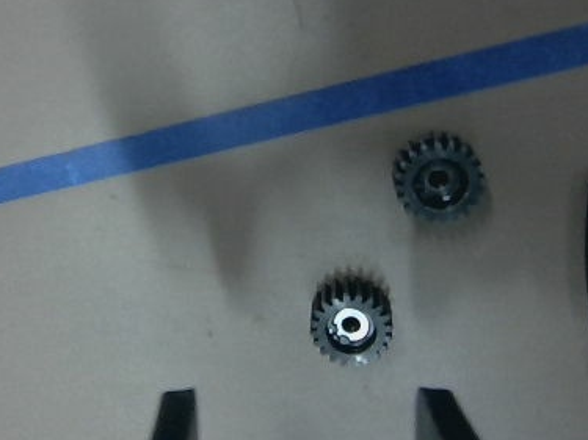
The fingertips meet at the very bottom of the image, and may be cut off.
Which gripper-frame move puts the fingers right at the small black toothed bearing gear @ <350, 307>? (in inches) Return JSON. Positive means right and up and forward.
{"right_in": 0.6, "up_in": 0.7, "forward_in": 1.4}
